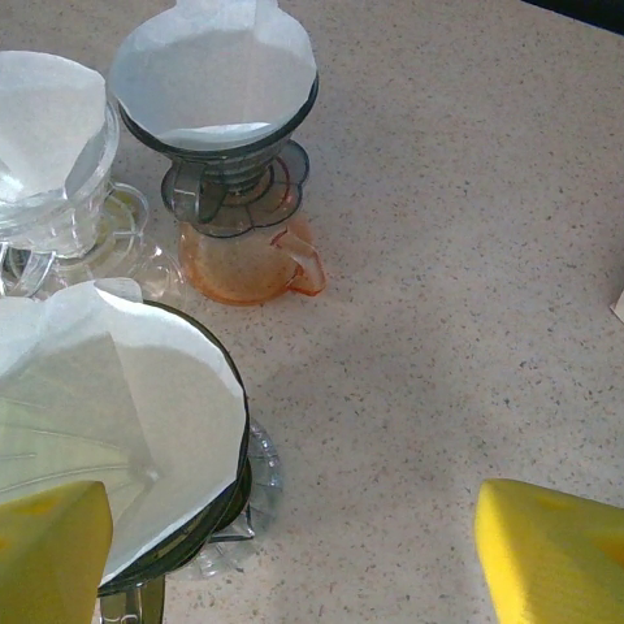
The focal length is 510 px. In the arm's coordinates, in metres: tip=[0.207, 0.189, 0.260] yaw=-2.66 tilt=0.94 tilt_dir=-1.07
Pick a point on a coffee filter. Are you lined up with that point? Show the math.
Coffee filter: at (211, 74)
Where the gripper would land if lowered straight down: (304, 558)
Gap right in the picture ≈ -0.041 m
Gap up in the picture ≈ 0.223 m
Picture right, in the arm's axes = (cos(yaw), sin(yaw)) = (cos(-2.66), sin(-2.66)) = (-0.886, -0.463)
Picture up, in the arm's axes = (-sin(yaw), cos(yaw)) = (0.463, -0.886)
Move = gap right × picture right + gap up × picture up = -0.041 × (-0.886, -0.463) + 0.223 × (0.463, -0.886) = (0.140, -0.179) m
New position = tip + move = (0.207, 0.189) + (0.140, -0.179) = (0.347, 0.010) m
Length of the move = √(0.140² + (-0.179)²) = 0.227 m
Lined up (within 0.02 m)? 0.227 ≥ 0.02, so no
